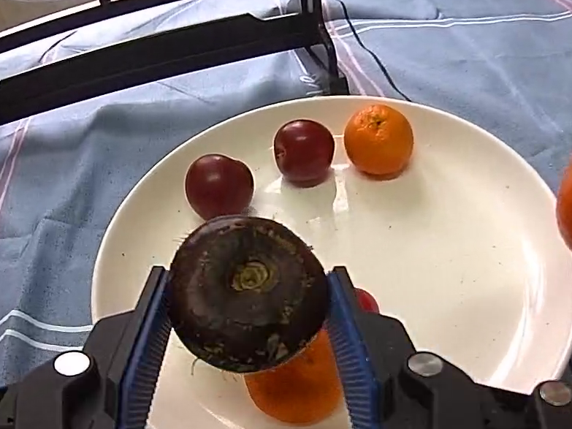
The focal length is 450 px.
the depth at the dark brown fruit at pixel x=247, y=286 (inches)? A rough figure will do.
Its depth is about 4 in.
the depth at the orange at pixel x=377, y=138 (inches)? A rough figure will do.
Its depth is about 10 in.
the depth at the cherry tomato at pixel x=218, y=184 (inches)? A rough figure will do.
Its depth is about 10 in.
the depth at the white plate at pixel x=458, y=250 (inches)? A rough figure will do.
Its depth is about 9 in.
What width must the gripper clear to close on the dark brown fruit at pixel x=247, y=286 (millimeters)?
Approximately 40 mm.
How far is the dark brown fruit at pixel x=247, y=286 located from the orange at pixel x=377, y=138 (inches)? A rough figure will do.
~7 in
